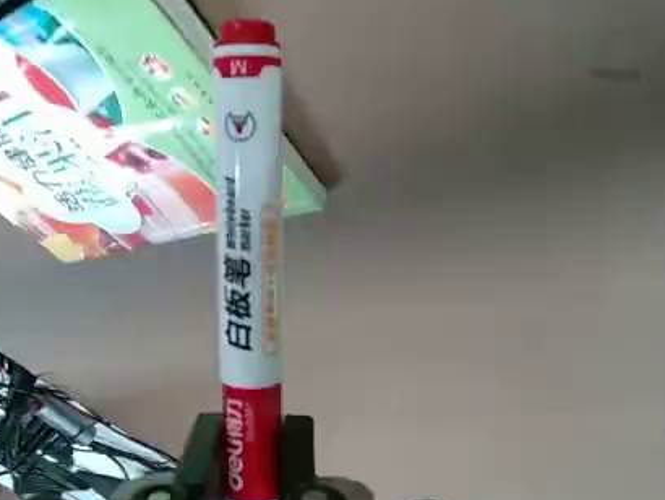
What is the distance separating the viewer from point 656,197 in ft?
1.041

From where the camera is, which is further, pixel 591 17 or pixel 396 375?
pixel 396 375

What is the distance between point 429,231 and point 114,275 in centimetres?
26.7

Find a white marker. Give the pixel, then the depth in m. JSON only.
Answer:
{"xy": [248, 236], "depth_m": 0.124}

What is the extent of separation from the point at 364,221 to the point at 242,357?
25.5 centimetres

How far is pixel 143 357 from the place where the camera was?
24.17 inches

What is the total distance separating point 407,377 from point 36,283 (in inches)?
13.13

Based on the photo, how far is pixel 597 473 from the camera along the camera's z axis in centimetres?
56.8

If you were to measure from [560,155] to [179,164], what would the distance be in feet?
0.673

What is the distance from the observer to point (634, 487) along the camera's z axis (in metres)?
0.574

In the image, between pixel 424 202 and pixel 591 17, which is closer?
pixel 591 17

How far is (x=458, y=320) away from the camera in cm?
43.7

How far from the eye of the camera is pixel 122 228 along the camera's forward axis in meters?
0.427

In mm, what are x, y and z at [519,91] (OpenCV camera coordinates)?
(84, -71, 288)

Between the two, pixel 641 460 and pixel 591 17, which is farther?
pixel 641 460

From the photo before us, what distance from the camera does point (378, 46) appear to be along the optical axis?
28.5 cm

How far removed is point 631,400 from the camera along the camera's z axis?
0.465m

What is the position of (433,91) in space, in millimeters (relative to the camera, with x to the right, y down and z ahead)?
(47, -74, 298)
